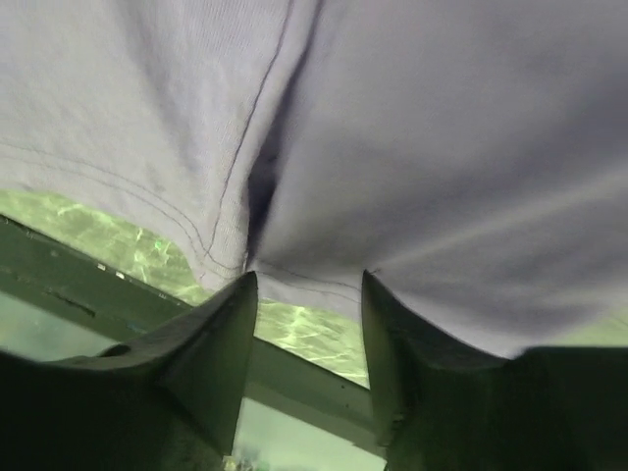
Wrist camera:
Question: How close are the fingertips to the cloth seen at [435, 146], distance-wise? I need it in metres. Return JSON.
Answer: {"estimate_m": 0.070}

